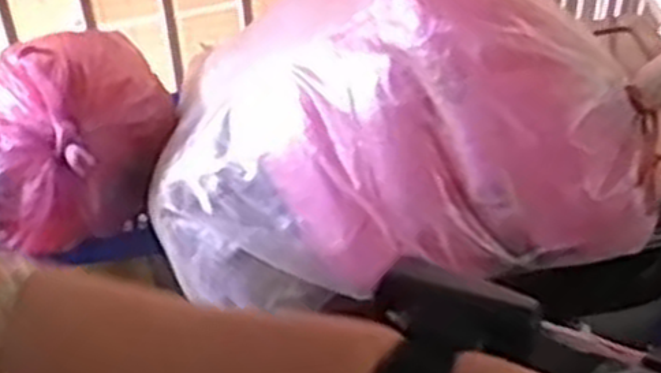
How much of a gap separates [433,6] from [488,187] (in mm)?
191

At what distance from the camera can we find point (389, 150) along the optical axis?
110.3 cm

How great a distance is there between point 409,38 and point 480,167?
14.8 centimetres

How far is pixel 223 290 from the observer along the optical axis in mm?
1196

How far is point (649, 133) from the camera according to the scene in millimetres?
1062

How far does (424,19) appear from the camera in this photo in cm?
104.9

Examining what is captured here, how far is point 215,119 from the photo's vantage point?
4.009 ft

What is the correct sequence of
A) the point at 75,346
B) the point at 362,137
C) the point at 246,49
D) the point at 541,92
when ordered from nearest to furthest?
the point at 75,346, the point at 541,92, the point at 362,137, the point at 246,49

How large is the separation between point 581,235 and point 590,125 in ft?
0.427

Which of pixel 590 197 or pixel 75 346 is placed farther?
pixel 590 197

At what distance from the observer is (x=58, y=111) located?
119.2cm

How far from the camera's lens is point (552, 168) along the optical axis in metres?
1.038

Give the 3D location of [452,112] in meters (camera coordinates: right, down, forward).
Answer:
(0.122, -0.074, 1.051)

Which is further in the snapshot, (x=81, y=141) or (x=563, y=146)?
(x=81, y=141)

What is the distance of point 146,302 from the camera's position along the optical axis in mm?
420

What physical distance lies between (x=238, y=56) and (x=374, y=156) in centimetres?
22.9

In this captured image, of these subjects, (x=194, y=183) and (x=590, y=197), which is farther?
(x=194, y=183)

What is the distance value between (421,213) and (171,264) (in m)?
0.308

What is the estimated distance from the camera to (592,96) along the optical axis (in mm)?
1016

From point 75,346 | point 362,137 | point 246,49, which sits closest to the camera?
point 75,346

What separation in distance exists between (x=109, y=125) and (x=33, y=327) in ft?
2.771

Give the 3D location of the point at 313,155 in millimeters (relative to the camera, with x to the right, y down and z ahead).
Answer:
(-19, -34, 1150)

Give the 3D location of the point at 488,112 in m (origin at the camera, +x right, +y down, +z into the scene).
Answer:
(0.153, -0.072, 1.025)
